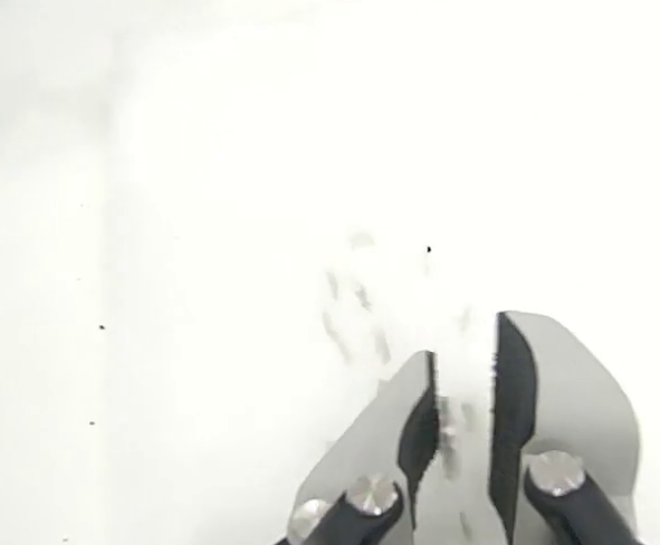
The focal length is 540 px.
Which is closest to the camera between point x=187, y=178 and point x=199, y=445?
Point x=199, y=445
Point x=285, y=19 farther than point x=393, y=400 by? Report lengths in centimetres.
11.2 centimeters
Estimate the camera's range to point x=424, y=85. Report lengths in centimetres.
19.6 centimeters
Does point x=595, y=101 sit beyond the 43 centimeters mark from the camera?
No
